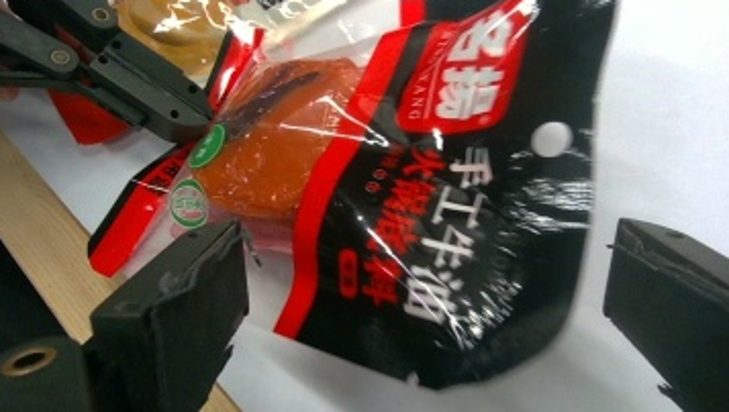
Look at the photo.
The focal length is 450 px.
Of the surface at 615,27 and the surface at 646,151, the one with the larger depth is the surface at 615,27.
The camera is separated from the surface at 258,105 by 0.139 m.
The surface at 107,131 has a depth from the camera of 0.182 m.
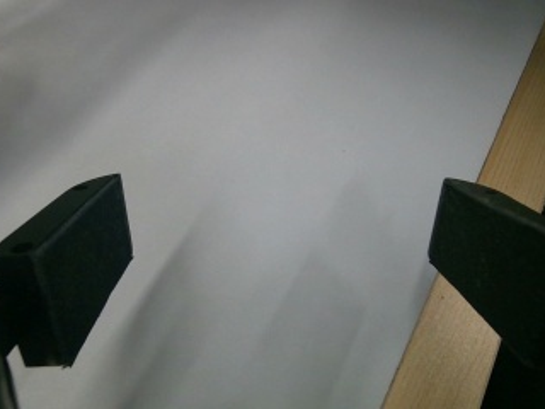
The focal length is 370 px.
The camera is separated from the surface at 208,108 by 0.153 m.
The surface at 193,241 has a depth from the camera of 0.125 m.
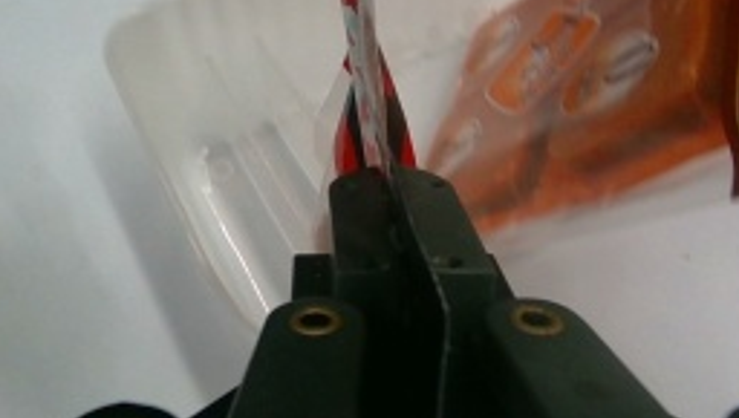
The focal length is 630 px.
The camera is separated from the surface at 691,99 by 0.176 m.
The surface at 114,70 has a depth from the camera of 0.236 m.
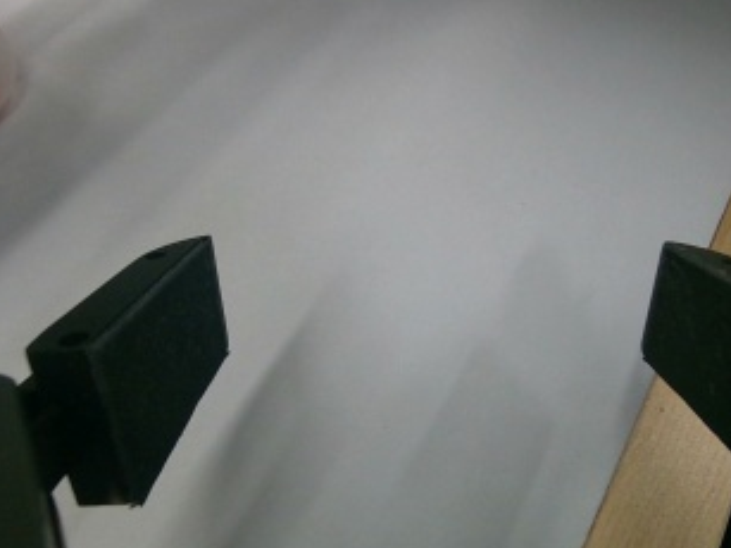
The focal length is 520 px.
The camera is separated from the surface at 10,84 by 0.159 m.
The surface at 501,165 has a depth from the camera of 0.150 m.
